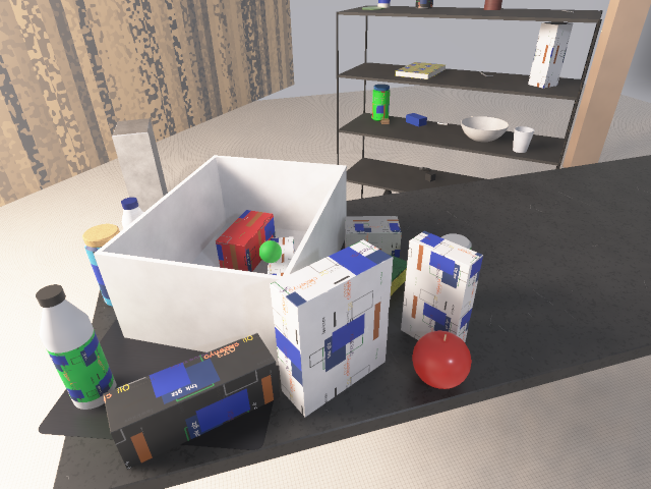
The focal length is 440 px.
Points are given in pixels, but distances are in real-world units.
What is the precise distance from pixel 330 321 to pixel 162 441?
261mm

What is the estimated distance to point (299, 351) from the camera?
542 millimetres

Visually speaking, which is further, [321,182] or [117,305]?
[321,182]

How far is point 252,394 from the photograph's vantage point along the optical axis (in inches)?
23.76

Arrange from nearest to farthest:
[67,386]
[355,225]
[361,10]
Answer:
1. [67,386]
2. [355,225]
3. [361,10]

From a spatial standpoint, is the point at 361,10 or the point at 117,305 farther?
the point at 361,10

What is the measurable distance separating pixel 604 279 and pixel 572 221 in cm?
22.8

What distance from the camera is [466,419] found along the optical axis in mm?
1478

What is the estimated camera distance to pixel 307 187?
3.140ft

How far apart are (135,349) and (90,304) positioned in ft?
4.973

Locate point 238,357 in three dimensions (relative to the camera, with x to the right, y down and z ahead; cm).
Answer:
(-11.9, 15.4, 60.4)

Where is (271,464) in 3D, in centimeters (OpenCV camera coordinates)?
(-16.8, 67.6, 136.0)

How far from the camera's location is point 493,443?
1402mm

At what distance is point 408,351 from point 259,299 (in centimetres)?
25.9

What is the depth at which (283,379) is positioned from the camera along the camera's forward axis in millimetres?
623

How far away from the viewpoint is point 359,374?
25.74 inches

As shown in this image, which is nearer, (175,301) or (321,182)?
(175,301)

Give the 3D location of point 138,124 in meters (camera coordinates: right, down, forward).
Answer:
(-1.029, -0.659, 2.433)

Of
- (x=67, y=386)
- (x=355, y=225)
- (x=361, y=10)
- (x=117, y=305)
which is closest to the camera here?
(x=67, y=386)

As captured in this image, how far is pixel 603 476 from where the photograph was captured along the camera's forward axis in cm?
130.7

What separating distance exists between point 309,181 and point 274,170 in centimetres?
8.2

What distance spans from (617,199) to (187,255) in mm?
1065

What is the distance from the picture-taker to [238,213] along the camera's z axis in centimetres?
103.9
